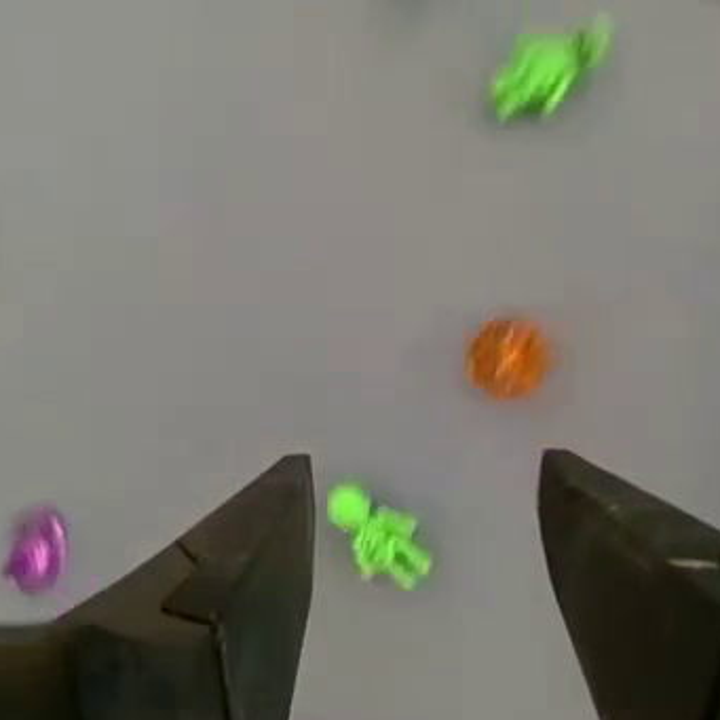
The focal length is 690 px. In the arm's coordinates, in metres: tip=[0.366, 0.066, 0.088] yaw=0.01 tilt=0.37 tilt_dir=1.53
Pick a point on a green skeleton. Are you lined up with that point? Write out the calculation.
Green skeleton: at (383, 528)
Going straight down, the gripper lands at: (388, 444)
Error right in the picture ≈ -0.002 m
Error up in the picture ≈ -0.024 m
Picture right, in the arm's axes = (cos(yaw), sin(yaw)) = (cos(0.01), sin(0.01)) = (1.000, 0.010)
Picture up, in the arm's axes = (-sin(yaw), cos(yaw)) = (-0.010, 1.000)
Move = error right × picture right + error up × picture up = -0.002 × (1.000, 0.010) + (-0.024) × (-0.010, 1.000) = (-0.002, -0.024) m
New position = tip + move = (0.366, 0.066) + (-0.002, -0.024) = (0.364, 0.042) m
Distance to move = √((-0.002)² + (-0.024)²) = 0.024 m
Lined up (within 0.02 m)? 0.024 ≥ 0.02, so no
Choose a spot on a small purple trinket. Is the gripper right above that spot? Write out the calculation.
Small purple trinket: at (34, 566)
Going straight down, the gripper lands at: (388, 444)
Error right in the picture ≈ -0.103 m
Error up in the picture ≈ -0.035 m
Picture right, in the arm's axes = (cos(yaw), sin(yaw)) = (cos(0.01), sin(0.01)) = (1.000, 0.010)
Picture up, in the arm's axes = (-sin(yaw), cos(yaw)) = (-0.010, 1.000)
Move = error right × picture right + error up × picture up = -0.103 × (1.000, 0.010) + (-0.035) × (-0.010, 1.000) = (-0.103, -0.036) m
New position = tip + move = (0.366, 0.066) + (-0.103, -0.036) = (0.263, 0.030) m
Distance to move = √((-0.103)² + (-0.036)²) = 0.109 m
Lined up (within 0.02 m)? 0.109 ≥ 0.02, so no
